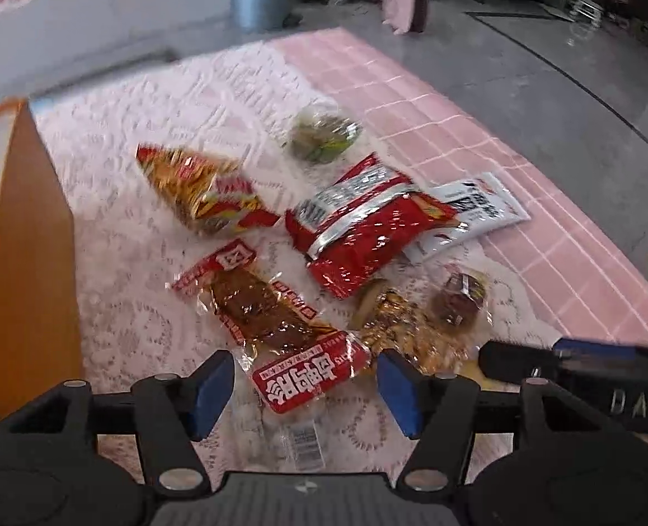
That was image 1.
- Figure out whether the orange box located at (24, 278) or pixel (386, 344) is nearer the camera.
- The orange box located at (24, 278)
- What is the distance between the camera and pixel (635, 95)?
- 1741mm
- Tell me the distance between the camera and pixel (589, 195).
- 1077mm
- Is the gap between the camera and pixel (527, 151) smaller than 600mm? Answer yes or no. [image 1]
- No
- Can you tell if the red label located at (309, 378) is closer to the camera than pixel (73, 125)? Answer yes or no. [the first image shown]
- Yes
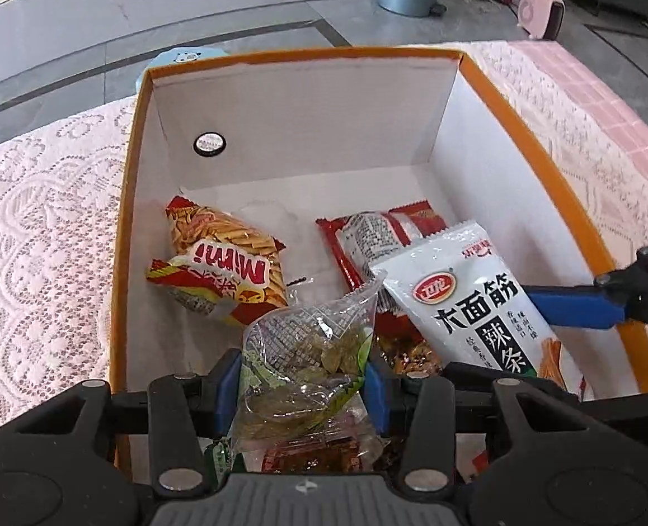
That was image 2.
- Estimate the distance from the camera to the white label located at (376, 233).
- 258mm
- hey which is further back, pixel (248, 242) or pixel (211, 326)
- Pixel (211, 326)
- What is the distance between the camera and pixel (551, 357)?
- 156mm
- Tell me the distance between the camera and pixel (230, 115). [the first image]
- 386mm
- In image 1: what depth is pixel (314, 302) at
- 274mm
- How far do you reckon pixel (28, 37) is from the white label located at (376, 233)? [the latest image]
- 1518mm
